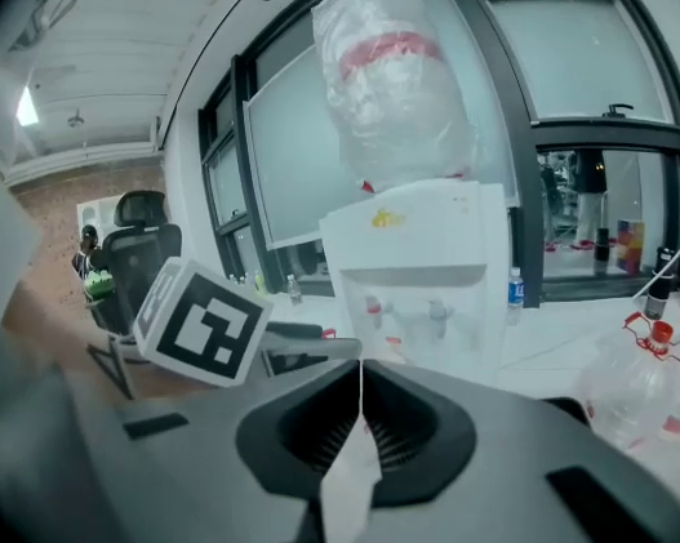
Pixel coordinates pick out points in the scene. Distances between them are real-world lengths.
Euclidean distance point (x=309, y=275) to point (x=351, y=236): 1216 mm
measured distance point (x=208, y=248) to point (x=396, y=203): 2263 mm
point (x=466, y=365) distance from viewpoint: 285 mm
d(point (x=247, y=185), point (x=509, y=132)): 1586 mm
proximity winner point (x=396, y=203) vs point (x=247, y=185): Point (x=396, y=203)
point (x=509, y=132) vs point (x=208, y=248) nearer: Point (x=509, y=132)
